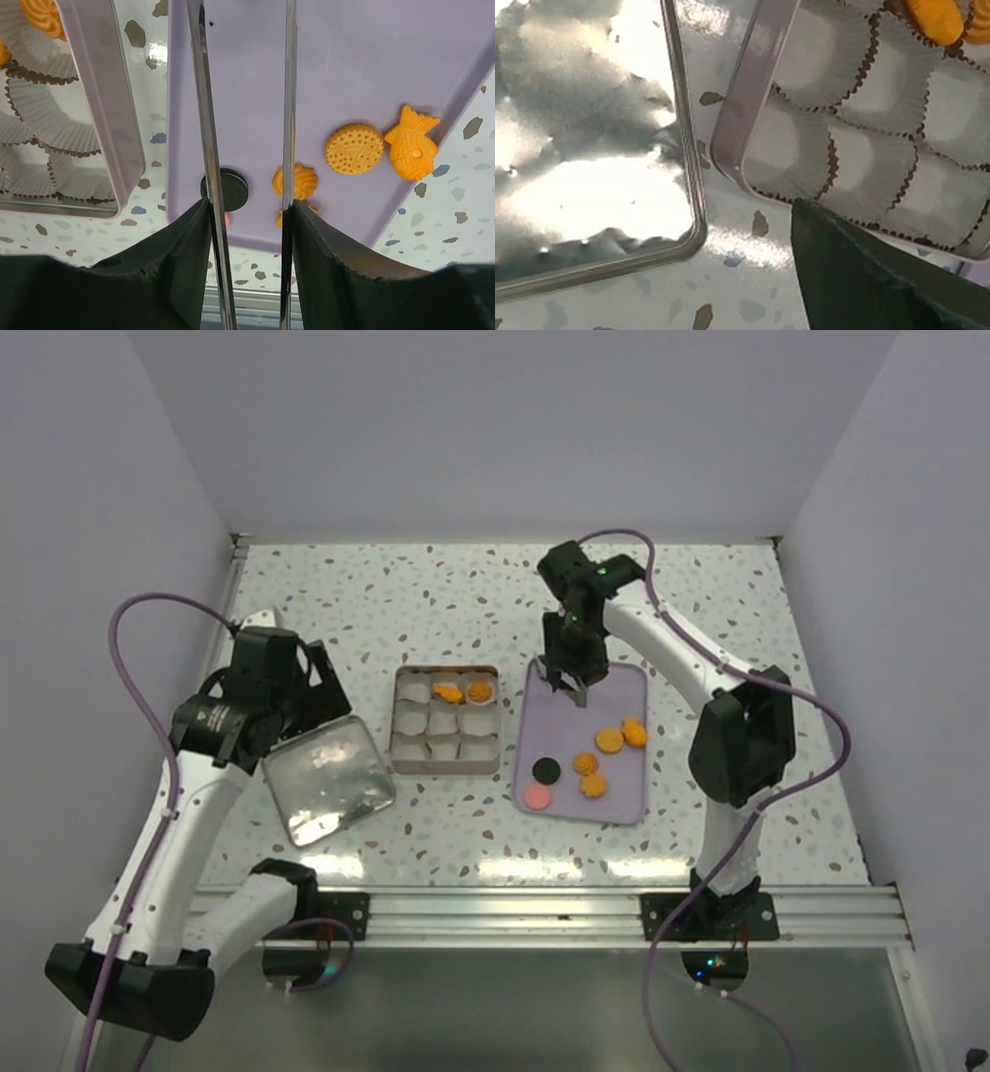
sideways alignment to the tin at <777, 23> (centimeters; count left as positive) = -7.2
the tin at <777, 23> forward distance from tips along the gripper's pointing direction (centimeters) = 16.4
